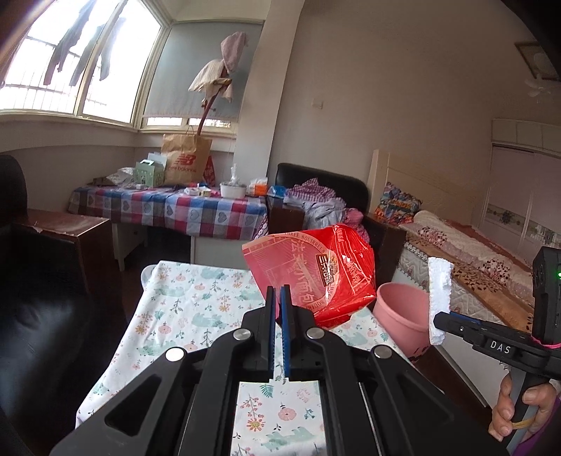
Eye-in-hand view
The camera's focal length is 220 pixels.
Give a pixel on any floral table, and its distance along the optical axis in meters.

column 182, row 309, 0.4 meters

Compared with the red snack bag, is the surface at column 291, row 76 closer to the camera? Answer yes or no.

no

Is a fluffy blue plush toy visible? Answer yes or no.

no

